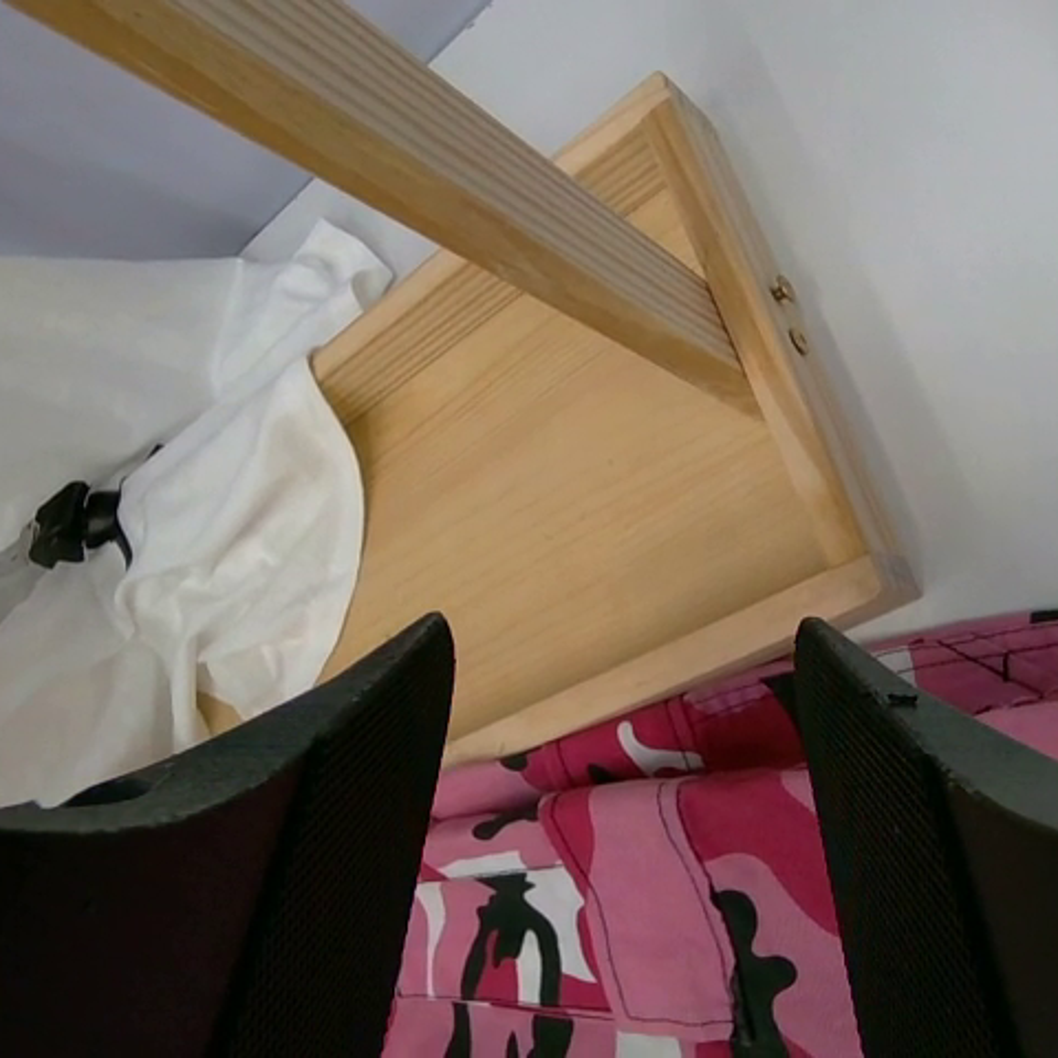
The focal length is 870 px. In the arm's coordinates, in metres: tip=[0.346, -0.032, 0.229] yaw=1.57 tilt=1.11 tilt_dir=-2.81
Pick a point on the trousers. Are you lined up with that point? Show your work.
Trousers: at (655, 882)
Spot straight below the gripper: (932, 641)
Offset right in the picture ~ -0.092 m
Offset up in the picture ~ -0.089 m
Picture right, in the arm's axes = (cos(yaw), sin(yaw)) = (cos(1.57), sin(1.57)) = (0.001, 1.000)
Picture up, in the arm's axes = (-sin(yaw), cos(yaw)) = (-1.000, 0.001)
Move = offset right * picture right + offset up * picture up = -0.092 * (0.001, 1.000) + (-0.089) * (-1.000, 0.001) = (0.089, -0.092) m
New position = tip + move = (0.346, -0.032) + (0.089, -0.092) = (0.435, -0.124) m
Length of the move = sqrt(0.089**2 + (-0.092)**2) = 0.128 m
Lined up (within 0.02 m)? 0.128 >= 0.02, so no
